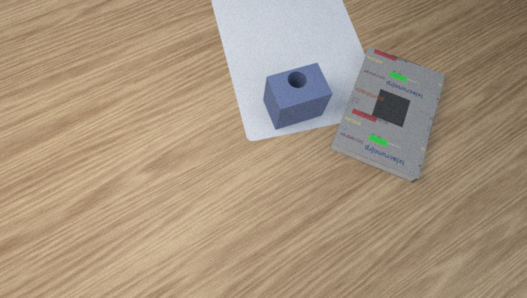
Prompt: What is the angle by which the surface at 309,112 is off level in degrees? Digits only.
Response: 90

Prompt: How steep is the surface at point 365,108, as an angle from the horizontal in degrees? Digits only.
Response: 0

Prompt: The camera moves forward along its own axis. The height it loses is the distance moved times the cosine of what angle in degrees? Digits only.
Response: 22

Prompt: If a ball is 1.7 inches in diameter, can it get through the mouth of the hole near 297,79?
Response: No

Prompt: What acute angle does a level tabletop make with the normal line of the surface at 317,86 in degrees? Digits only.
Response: 90

